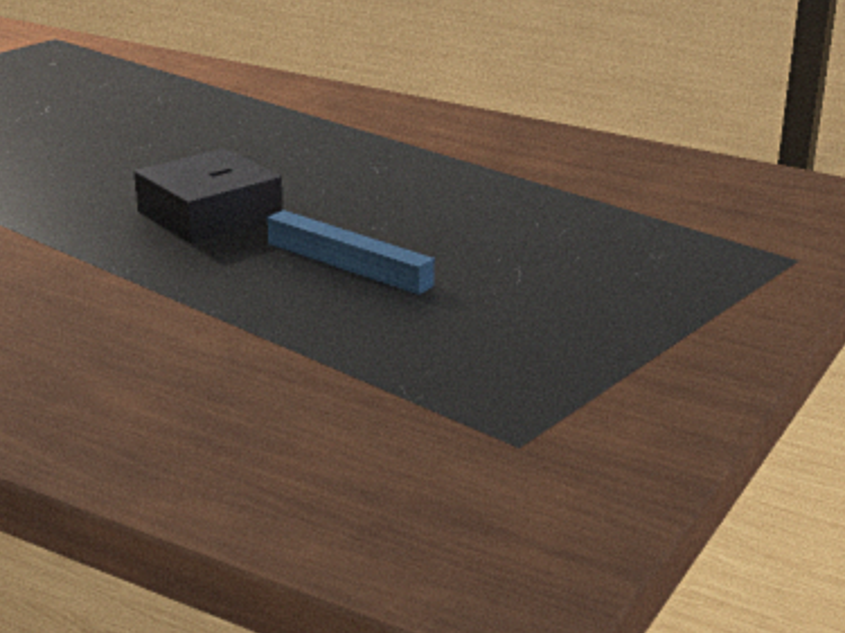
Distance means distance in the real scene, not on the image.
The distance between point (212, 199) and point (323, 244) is 8 centimeters.
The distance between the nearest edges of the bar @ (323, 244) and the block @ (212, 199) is 2 centimeters.
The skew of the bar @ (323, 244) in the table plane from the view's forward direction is 52 deg.
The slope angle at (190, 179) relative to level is 0 deg.
